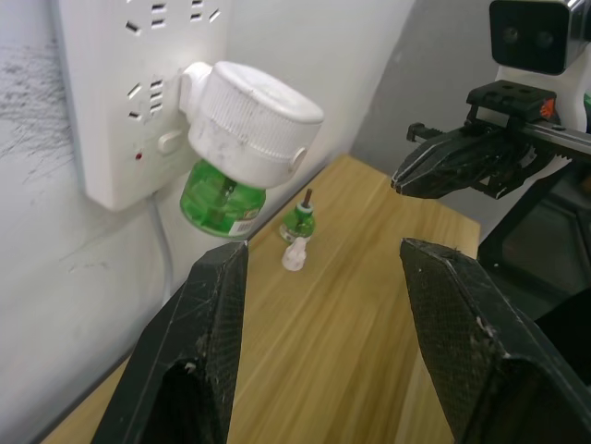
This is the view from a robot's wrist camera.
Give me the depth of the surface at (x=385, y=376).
Around 36.0 centimeters.
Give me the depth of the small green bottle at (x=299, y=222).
Around 45.4 centimeters.
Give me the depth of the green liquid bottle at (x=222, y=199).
Around 18.2 centimeters.
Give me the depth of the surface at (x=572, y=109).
Around 19.8 centimeters.
